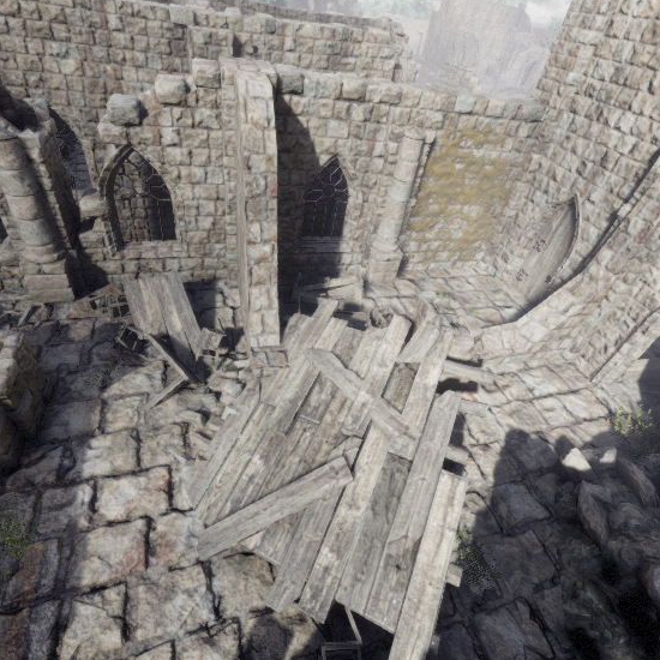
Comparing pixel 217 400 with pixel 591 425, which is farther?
pixel 591 425

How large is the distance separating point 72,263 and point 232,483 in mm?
7706

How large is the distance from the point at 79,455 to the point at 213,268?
21.1 ft

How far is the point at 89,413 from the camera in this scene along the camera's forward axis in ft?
27.9

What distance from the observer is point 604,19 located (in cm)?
993

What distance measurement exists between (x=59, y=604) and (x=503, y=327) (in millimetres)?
11496

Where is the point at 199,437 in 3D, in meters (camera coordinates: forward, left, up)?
(8.34, 2.77, -2.26)

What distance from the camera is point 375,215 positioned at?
40.3 feet

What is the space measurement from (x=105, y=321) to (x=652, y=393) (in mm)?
15812

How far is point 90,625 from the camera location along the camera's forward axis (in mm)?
6045

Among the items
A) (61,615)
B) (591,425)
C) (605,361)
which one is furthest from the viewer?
(605,361)

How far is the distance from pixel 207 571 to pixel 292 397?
11.0 ft

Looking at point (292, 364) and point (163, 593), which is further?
point (292, 364)

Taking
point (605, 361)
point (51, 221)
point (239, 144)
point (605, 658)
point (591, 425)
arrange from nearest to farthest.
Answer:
point (605, 658)
point (239, 144)
point (51, 221)
point (591, 425)
point (605, 361)

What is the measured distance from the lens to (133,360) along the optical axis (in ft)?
31.9

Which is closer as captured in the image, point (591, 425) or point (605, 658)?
point (605, 658)

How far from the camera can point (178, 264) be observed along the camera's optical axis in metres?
11.8

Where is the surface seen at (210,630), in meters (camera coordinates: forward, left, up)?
(6.22, 1.85, -4.63)

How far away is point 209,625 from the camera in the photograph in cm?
625

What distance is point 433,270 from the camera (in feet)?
49.0

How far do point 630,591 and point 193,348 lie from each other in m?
10.3

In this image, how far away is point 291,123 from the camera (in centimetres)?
985

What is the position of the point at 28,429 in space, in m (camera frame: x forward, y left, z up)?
(7.63, 5.87, -1.90)
